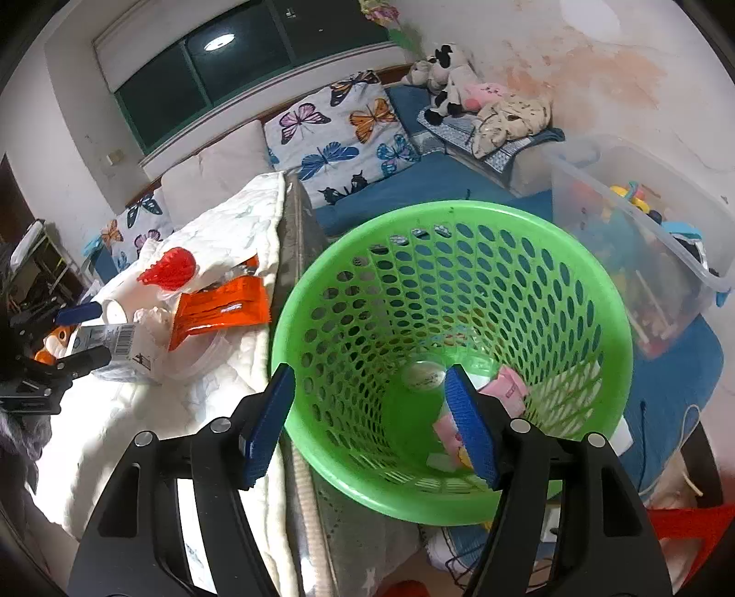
1. What distance separates the spot at (323, 144) from the spot at (398, 96)?
1) 68.1 cm
2) 43.3 cm
3) 27.5 cm
4) 17.5 cm
2) 43.3 cm
2. What depth would a depth sensor at the camera report for the spot at (252, 68)?
1) 292.1 cm
2) 137.2 cm
3) 200.2 cm
4) 94.1 cm
2) 137.2 cm
3. How far off is the spot at (499, 427) from whoever took this picture?
1) 4.1 cm
2) 7.4 cm
2) 7.4 cm
4. Distance from camera to the spot at (282, 97): does it exceed 300 cm?
1) Yes
2) No
2) No
